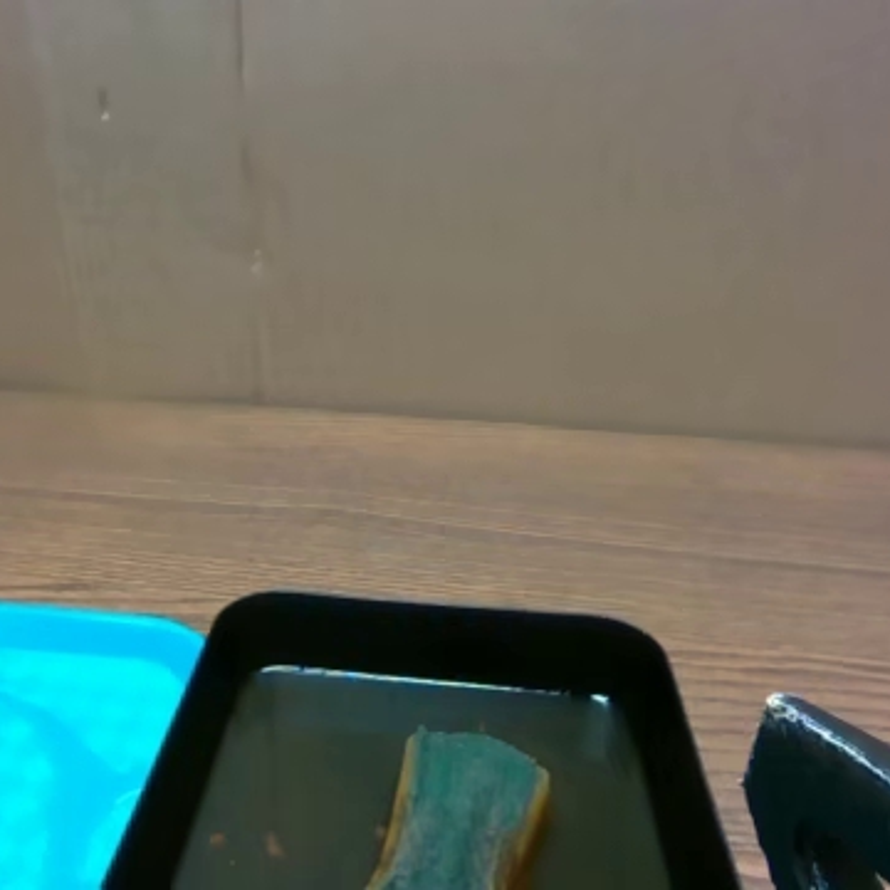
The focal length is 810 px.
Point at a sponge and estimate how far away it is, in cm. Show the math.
Position in the image: (475, 787)
Edges: (395, 803), (533, 841)
Apparent span = √((533 − 395)² + (841 − 803)²) = 143 px
Physical span ≈ 4.6 cm
Distance from the camera = focal length × physical span / apparent span = 810 × 4.6 / 143 = 26.1 cm
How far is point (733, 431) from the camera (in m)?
0.620
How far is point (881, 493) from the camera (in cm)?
53.4
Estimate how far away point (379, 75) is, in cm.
53.6
